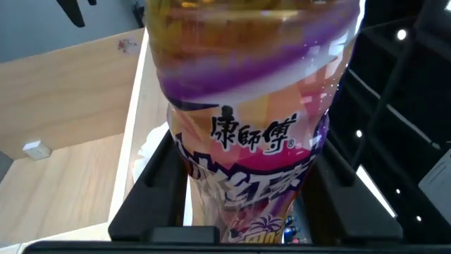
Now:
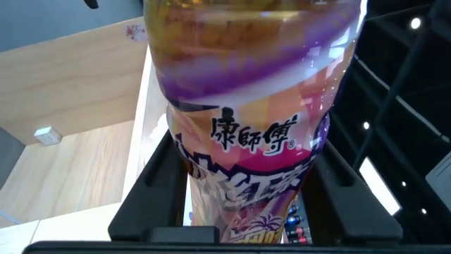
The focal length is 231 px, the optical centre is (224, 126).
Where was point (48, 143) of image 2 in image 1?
[38, 157]
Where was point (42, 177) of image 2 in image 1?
[30, 193]
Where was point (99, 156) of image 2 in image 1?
[90, 170]
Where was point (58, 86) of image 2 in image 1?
[49, 99]
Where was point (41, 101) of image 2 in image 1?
[31, 114]
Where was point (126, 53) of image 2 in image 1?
[118, 66]
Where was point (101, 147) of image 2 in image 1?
[92, 161]
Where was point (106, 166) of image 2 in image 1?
[97, 180]
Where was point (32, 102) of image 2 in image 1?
[21, 116]
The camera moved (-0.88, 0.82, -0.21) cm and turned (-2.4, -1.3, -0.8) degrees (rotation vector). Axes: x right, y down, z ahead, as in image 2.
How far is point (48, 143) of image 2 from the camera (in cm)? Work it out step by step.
Same point in image 1: (38, 157)
Lens distortion: small
With the camera's turn undone = (38, 157) rotated by (2.4, 1.3, 0.8) degrees = (47, 144)
Disparity in x = 47 - 48 = -1 px, too small to triangulate
Depth by eye ≈ 127.6 cm
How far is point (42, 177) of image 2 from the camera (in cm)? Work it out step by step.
Same point in image 1: (30, 193)
Lens distortion: small
With the camera's turn undone = (30, 193) rotated by (2.4, 1.3, 0.8) degrees = (40, 179)
Disparity in x = 40 - 42 = -2 px, too small to triangulate
Depth by eye ≈ 116.1 cm
